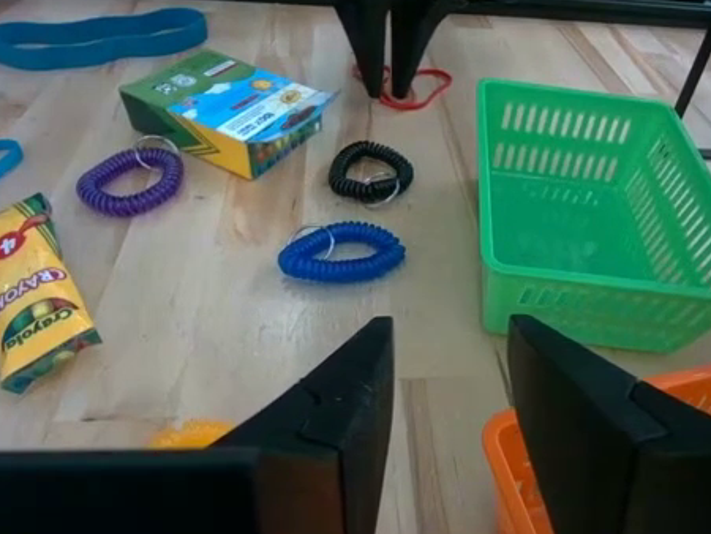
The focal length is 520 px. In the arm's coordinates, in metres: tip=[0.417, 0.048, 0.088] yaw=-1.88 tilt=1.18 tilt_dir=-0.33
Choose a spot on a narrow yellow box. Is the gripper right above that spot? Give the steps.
Narrow yellow box: at (30, 293)
Where the gripper would land: (432, 523)
Gap right in the image ~ -0.159 m
Gap up in the image ~ 0.070 m
Image right, in the arm's axes = (cos(yaw), sin(yaw)) = (cos(-1.88), sin(-1.88)) = (-0.304, -0.953)
Image up, in the arm's axes = (-sin(yaw), cos(yaw)) = (0.953, -0.304)
Move = gap right * image right + gap up * image up = -0.159 * (-0.304, -0.953) + 0.070 * (0.953, -0.304) = (0.115, 0.130) m
Target = tip + move = (0.417, 0.048) + (0.115, 0.130) = (0.532, 0.178) m
Distance to move = sqrt(0.115**2 + 0.130**2) = 0.174 m
Lined up (within 0.02 m)? 0.174 >= 0.02, so no
